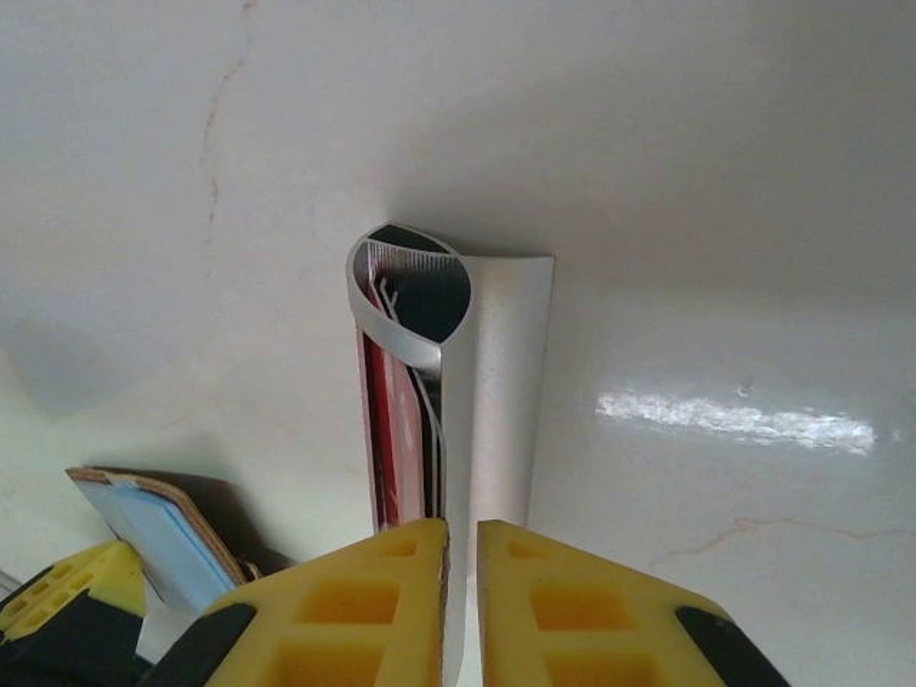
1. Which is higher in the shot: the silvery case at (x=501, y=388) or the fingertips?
In the shot, the silvery case at (x=501, y=388) appears higher than the fingertips.
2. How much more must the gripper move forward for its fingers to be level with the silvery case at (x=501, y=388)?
Estimated 1.7 in.
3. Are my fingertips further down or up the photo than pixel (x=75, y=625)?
The fingertips are further up in the photo.
